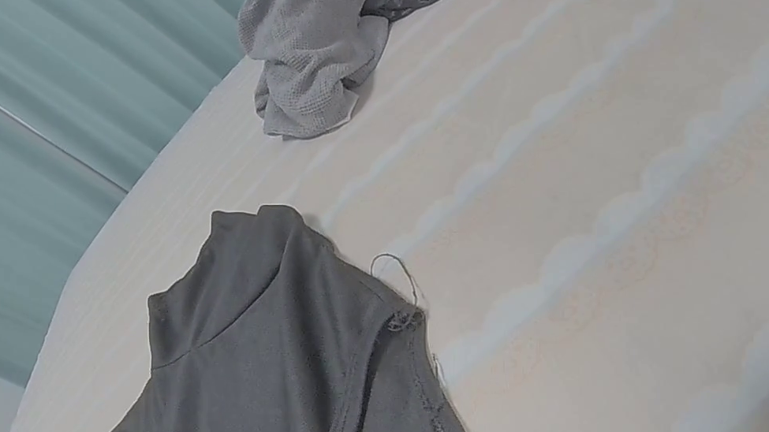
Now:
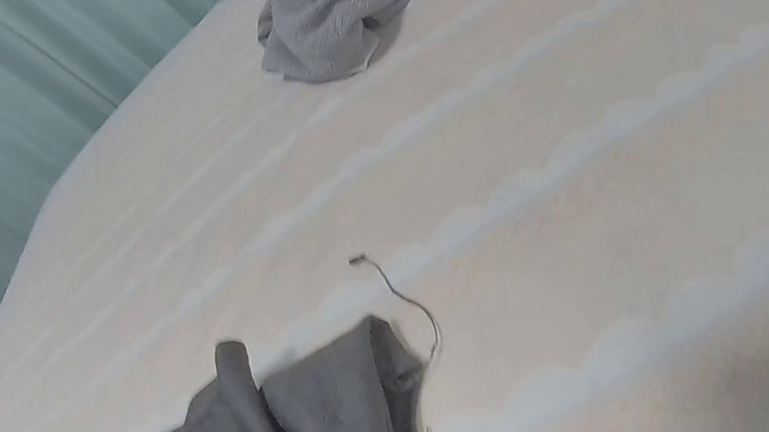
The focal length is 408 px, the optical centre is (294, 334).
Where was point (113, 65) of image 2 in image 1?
[120, 154]
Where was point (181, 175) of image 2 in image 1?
[202, 231]
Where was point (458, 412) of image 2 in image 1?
[452, 338]
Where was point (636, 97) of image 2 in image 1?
[554, 92]
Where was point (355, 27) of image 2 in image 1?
[336, 86]
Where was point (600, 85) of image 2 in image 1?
[527, 91]
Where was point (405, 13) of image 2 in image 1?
[376, 71]
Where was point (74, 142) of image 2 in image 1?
[89, 227]
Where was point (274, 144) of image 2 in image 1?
[282, 190]
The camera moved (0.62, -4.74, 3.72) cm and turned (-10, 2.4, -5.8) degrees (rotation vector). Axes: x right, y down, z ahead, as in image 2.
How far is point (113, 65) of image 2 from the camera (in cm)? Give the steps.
Same point in image 1: (120, 154)
Lens distortion: too large to triangulate
Depth by eye ~ 129.5 cm
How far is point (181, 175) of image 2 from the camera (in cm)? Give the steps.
Same point in image 1: (202, 231)
Lens distortion: too large to triangulate
Depth by eye ~ 40.3 cm
